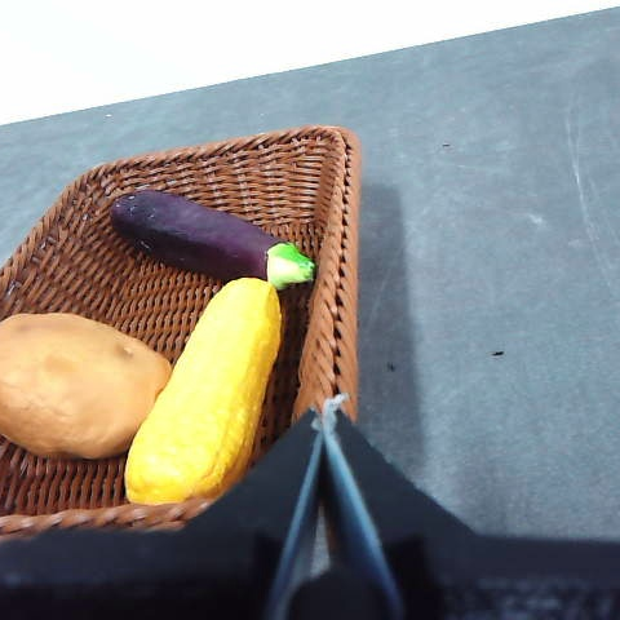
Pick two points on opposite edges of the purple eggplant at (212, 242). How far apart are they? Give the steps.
Physical span: about 3.8 cm
Edges: (202, 272), (223, 211)
Span in the image = sqrt((223 - 202)^2 + (272 - 211)^2) = 65 px
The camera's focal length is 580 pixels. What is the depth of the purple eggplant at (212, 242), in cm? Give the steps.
Distance = focal length * physical span / span in the image = 580 * 3.8 / 65 = 33.9 cm
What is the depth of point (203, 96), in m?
0.688
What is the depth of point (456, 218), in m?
0.382
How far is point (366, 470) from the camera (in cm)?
9.7
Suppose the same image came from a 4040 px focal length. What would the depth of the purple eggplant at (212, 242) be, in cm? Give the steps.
Distance = focal length * physical span / span in the image = 4040 * 3.8 / 65 = 236.2 cm
